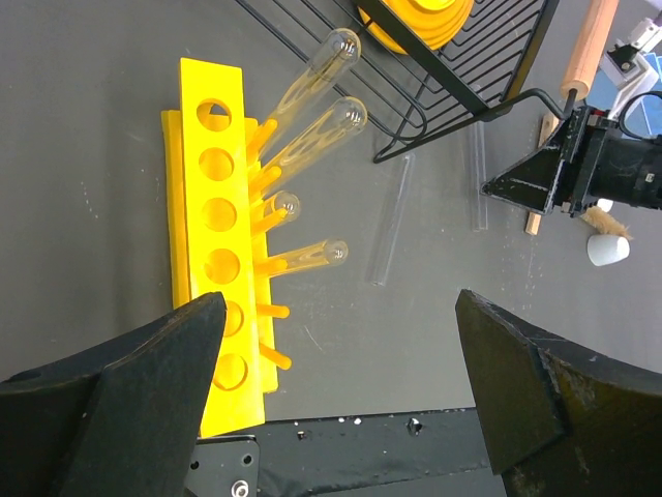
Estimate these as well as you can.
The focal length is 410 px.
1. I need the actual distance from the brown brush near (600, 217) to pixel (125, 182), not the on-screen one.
About 59.5 centimetres apart.
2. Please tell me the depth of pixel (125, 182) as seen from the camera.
The camera is 30.8 centimetres from pixel (125, 182).
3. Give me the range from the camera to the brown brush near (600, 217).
About 56.6 centimetres.
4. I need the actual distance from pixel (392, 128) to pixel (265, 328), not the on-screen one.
That's roughly 25.0 centimetres.
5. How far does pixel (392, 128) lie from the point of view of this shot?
That's 43.4 centimetres.
